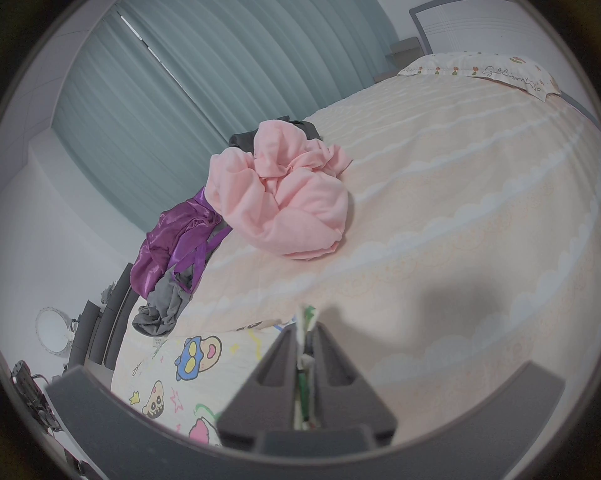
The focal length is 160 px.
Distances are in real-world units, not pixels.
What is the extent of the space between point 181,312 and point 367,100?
0.803 meters

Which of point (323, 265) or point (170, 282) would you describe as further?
point (170, 282)

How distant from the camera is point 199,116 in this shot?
931 mm

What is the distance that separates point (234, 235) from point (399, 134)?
32.4 cm

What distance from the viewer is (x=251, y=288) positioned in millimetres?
166

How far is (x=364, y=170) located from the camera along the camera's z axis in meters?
0.189

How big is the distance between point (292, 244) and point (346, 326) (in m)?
0.069

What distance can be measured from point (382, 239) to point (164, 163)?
1799mm

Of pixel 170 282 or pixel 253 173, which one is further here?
pixel 170 282

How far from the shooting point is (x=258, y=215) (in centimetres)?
12.6

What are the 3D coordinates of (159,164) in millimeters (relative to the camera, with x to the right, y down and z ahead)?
(-1315, -704, 1120)

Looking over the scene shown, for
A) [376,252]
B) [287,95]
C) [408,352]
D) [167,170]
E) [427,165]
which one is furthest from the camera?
[167,170]

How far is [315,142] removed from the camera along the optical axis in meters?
0.188

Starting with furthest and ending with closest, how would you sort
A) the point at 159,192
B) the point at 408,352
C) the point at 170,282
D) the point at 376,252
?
1. the point at 159,192
2. the point at 170,282
3. the point at 376,252
4. the point at 408,352

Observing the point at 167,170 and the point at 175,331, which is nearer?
the point at 175,331

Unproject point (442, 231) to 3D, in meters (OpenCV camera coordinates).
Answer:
(0.103, -0.007, 0.094)

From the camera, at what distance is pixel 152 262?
0.721 feet

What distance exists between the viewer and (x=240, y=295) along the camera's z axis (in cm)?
16.9

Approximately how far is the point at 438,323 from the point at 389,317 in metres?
0.029

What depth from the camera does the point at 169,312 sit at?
0.211m

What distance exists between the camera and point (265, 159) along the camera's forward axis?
143 millimetres

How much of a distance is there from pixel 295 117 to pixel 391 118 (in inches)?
42.11

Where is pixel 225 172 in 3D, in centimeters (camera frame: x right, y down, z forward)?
(-6.4, -5.8, 12.6)
